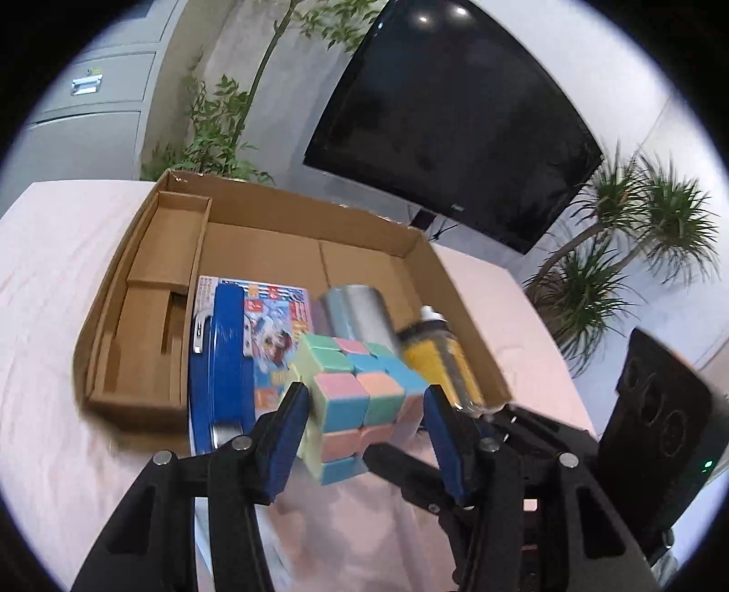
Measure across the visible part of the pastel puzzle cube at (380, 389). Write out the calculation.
Actual span ≈ 2.7 cm
Endpoints: (378, 371), (386, 423)
Span in pixels = √((386 − 378)² + (423 − 371)²) = 53 px
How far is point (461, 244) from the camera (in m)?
1.239
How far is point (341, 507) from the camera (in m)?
0.223
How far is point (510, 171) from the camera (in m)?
0.789
